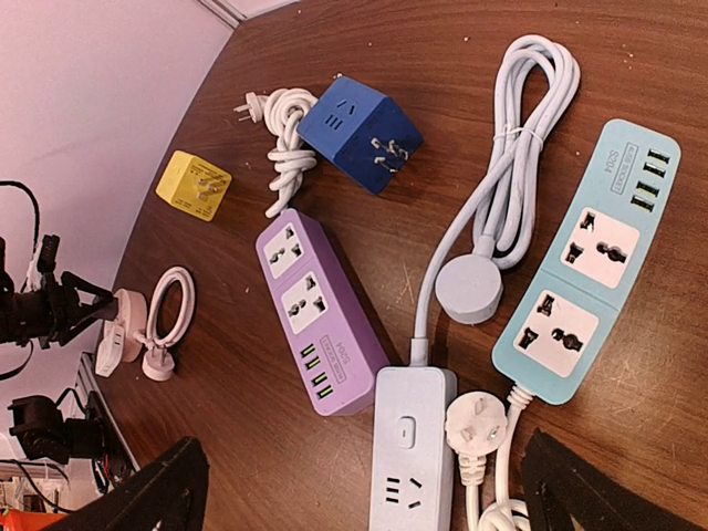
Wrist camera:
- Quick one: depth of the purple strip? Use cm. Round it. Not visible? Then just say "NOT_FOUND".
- About 25 cm.
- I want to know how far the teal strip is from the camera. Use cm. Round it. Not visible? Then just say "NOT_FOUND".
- About 16 cm.
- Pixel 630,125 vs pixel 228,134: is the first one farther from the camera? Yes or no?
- No.
